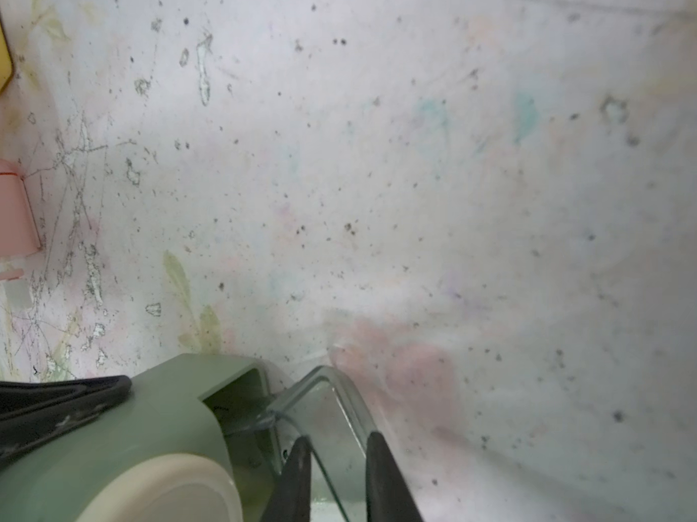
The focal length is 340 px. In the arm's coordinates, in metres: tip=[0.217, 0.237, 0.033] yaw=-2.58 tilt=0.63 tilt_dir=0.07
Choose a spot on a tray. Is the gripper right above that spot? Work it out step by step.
Tray: pixel (324, 401)
Going straight down, the gripper lands at: (371, 413)
Error right in the image ≈ -0.018 m
Error up in the image ≈ 0.000 m
Image right, in the arm's axes = (cos(yaw), sin(yaw)) = (cos(-2.58), sin(-2.58)) = (-0.846, -0.533)
Image up, in the arm's axes = (-sin(yaw), cos(yaw)) = (0.533, -0.846)
Move = error right · image right + error up · image up = -0.018 · (-0.846, -0.533) + 0.000 · (0.533, -0.846) = (0.015, 0.010) m
Goal = tip + move = (0.217, 0.237) + (0.015, 0.010) = (0.232, 0.247) m
Distance to move = √(0.015² + 0.010²) = 0.018 m
Lined up (within 0.02 m)? 0.018 < 0.02, so yes
